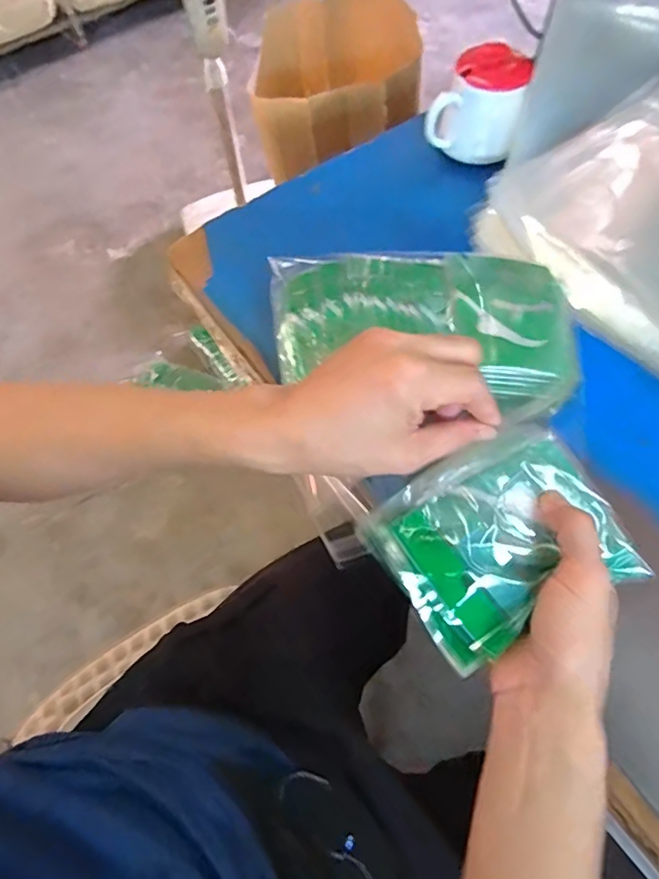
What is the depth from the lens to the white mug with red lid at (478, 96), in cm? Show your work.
Edges: (500, 41), (462, 164)
True size across the line of sight ≈ 14.3 cm
Apparent size = sqrt((500 - 462)^2 + (164 - 41)^2) = 129 px
Focal length ≈ 530 px
Distance from the camera = focal length * true size / apparent size = 530 * 14.3 / 129 = 58.8 cm
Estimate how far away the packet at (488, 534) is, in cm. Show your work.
Edges: (412, 607), (596, 489)
True size across the line of sight ≈ 13.6 cm
Apparent size = sqrt((596 - 412)^2 + (607 - 489)^2) = 219 px
Distance from the camera = focal length * true size / apparent size = 530 * 13.6 / 219 = 32.9 cm
